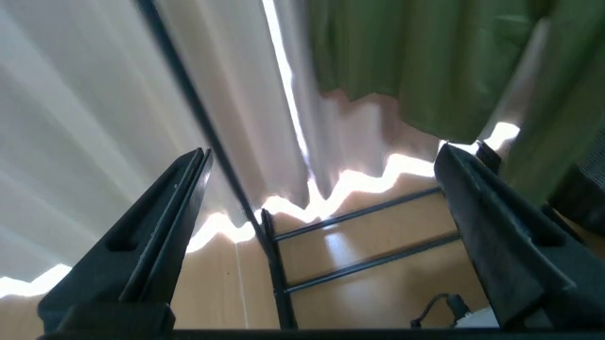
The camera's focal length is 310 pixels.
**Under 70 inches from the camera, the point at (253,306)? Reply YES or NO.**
YES

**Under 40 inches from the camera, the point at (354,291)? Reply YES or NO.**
YES

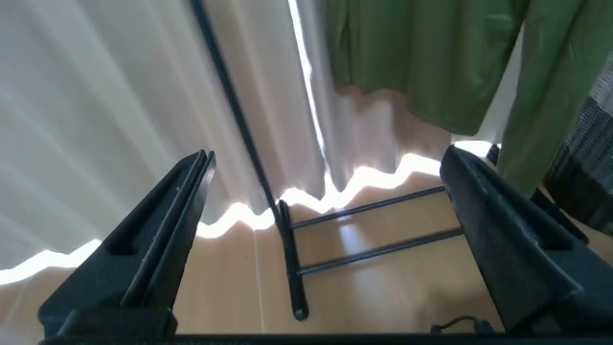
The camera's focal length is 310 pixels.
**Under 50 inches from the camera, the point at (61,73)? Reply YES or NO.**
YES

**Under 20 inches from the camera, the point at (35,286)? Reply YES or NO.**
NO

